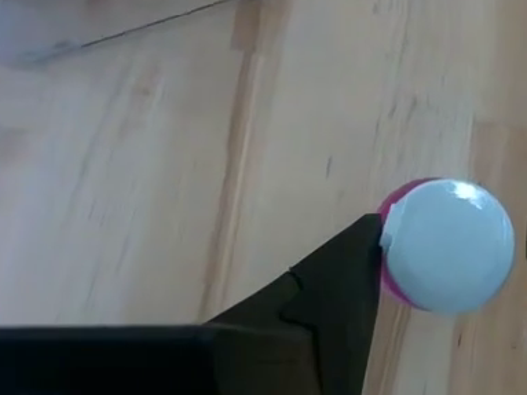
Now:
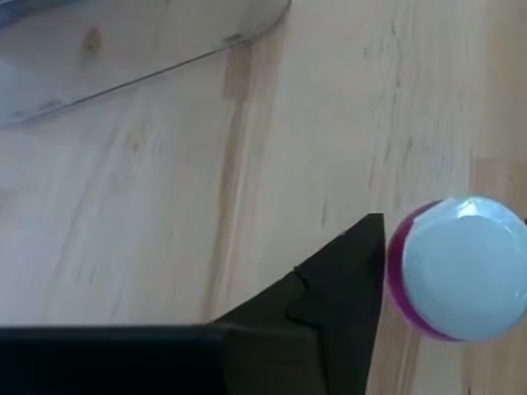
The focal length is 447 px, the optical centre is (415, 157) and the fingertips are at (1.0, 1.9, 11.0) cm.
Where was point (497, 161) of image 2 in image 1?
[498, 125]
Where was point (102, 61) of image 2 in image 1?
[110, 4]
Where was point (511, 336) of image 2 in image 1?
[498, 299]
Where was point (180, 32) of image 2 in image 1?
out of view
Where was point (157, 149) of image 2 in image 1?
[165, 97]
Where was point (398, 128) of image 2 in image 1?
[404, 87]
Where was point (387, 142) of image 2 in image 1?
[392, 100]
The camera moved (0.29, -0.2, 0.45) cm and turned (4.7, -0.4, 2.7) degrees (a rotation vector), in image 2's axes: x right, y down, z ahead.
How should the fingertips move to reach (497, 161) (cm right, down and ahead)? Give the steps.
Match in image 1: (498, 125)
Lens distortion: small
With the camera's turn undone = (498, 125) rotated by (-4.7, 0.4, -2.7) degrees = (500, 158)
Disparity in x = 500 - 497 = 3 px, too small to triangulate
Depth by eye ~ 19.4 cm
Right of the camera = (x - centre x) * depth / focal length = (497 - 415) * 19.4 / 447 = 3.6 cm
Down from the camera = (y - centre y) * depth / focal length = (161 - 157) * 19.4 / 447 = 0.2 cm
From the fingertips = (right, down, depth) - fingertips = (3.6, 0.2, 19.4) - (1.0, 1.9, 11.0) = (2.6, -1.7, 8.4) cm
Is that point where the fingertips would close? no
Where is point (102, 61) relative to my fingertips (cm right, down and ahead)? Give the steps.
Match in image 1: (110, 4)
Lens distortion: small
With the camera's turn undone = (110, 4) rotated by (-4.7, 0.4, -2.7) degrees = (116, 58)
Disparity in x = 116 - 102 = 14 px
Pixels from centre = 116 - 415 = -299 px
Depth = (focal length * move right - pixels from centre * move ahead) / disparity = (447 * 0.29 - (-299) * 0.45) / 14 = (129.63 - (-134.55)) / 14 = 264.18 / 14 = 18.9 cm
Right of the camera ~ -13.4 cm
Down from the camera ~ -4.1 cm
From the fingertips = (right, down, depth) - fingertips = (-13.4, -4.1, 18.9) - (1.0, 1.9, 11.0) = (-14.4, -6.0, 7.9) cm
Is that point where the fingertips would close? no
